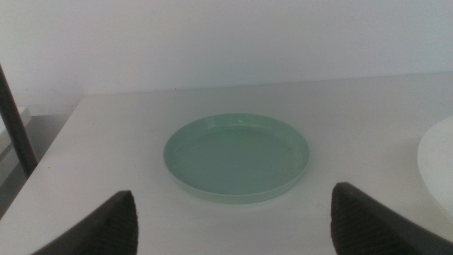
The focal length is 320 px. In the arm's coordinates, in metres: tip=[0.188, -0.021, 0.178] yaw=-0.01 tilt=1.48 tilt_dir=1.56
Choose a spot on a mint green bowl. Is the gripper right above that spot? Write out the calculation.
Mint green bowl: pixel (237, 157)
Spot straight below the gripper: below the image
Gap right in the image ≈ 0.010 m
Gap up in the image ≈ 0.263 m
Image right, in the arm's axes = (cos(yaw), sin(yaw)) = (cos(-0.01), sin(-0.01)) = (1.000, -0.010)
Image up, in the arm's axes = (-sin(yaw), cos(yaw)) = (0.010, 1.000)
Move = gap right * image right + gap up * image up = 0.010 * (1.000, -0.010) + 0.263 * (0.010, 1.000) = (0.013, 0.263) m
New position = tip + move = (0.188, -0.021) + (0.013, 0.263) = (0.201, 0.242) m
Length of the move = sqrt(0.013^2 + 0.263^2) = 0.263 m
Lined up (within 0.02 m)? 0.263 >= 0.02, so no
